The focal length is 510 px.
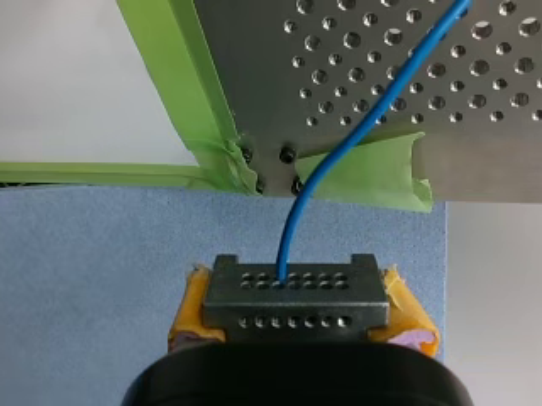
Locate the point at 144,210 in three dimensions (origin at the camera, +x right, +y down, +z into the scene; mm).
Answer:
(-107, 7, 435)

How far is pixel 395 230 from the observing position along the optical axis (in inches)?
16.18

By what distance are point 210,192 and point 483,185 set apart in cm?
20.5

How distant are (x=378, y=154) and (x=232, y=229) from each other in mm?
171

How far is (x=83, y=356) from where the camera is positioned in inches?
22.09

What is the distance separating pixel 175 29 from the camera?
0.283 m

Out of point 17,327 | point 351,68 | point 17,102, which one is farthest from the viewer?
point 17,327

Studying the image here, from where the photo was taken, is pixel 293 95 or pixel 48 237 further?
pixel 48 237

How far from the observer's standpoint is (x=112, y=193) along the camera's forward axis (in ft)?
1.408

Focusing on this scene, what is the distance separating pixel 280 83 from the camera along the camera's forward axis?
29.2cm

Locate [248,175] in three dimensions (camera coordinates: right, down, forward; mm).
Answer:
(-16, -19, 351)

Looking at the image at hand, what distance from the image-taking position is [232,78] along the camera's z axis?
0.978 feet

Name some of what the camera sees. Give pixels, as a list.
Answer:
- blue cable [322,173]

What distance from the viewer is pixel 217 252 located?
1.492 ft

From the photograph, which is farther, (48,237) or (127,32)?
(48,237)

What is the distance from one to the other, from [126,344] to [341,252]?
0.870ft

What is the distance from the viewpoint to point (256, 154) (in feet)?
1.119

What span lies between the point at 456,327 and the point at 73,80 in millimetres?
468
